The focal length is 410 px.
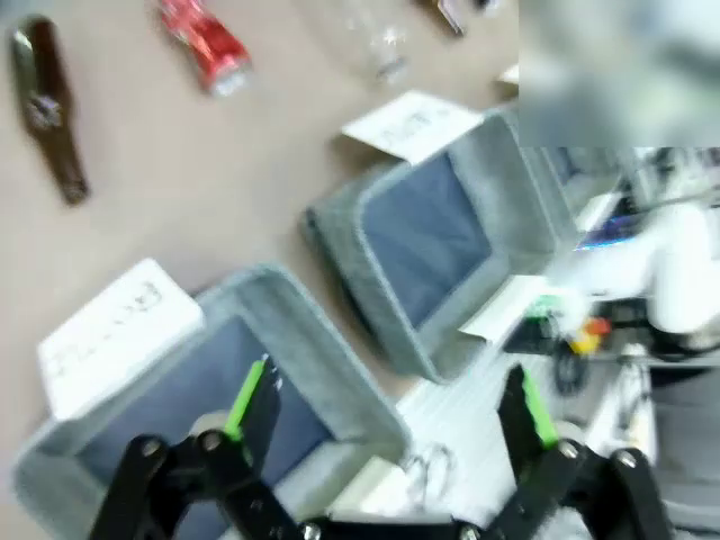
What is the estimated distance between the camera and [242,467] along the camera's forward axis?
87 mm

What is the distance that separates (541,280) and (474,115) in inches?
8.93

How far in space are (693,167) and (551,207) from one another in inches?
92.14

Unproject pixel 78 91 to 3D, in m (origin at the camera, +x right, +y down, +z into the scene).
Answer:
(-0.272, -0.178, 0.299)

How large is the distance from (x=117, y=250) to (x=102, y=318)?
0.074 m

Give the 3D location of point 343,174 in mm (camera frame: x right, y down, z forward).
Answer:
(-18, -114, 453)

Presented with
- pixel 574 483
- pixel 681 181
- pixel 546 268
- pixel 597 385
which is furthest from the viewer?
pixel 681 181

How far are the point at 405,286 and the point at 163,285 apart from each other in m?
0.282

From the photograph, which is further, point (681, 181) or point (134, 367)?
point (681, 181)

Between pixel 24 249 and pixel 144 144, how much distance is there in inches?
5.93

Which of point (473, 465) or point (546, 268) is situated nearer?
point (546, 268)

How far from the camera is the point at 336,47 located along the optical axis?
1.505 feet

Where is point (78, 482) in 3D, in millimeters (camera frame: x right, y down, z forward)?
(-241, 177, 258)

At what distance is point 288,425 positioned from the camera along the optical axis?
39.2 cm

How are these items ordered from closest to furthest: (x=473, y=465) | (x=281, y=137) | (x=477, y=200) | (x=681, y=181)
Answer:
(x=281, y=137) → (x=477, y=200) → (x=473, y=465) → (x=681, y=181)

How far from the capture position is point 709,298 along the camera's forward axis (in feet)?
1.819

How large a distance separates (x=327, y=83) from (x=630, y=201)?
1751 millimetres

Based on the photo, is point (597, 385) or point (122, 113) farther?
point (597, 385)

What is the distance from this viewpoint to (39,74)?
241 millimetres

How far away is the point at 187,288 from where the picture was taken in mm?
354

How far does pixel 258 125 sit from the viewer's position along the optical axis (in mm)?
401

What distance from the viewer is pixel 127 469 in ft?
0.266

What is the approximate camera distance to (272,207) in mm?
405
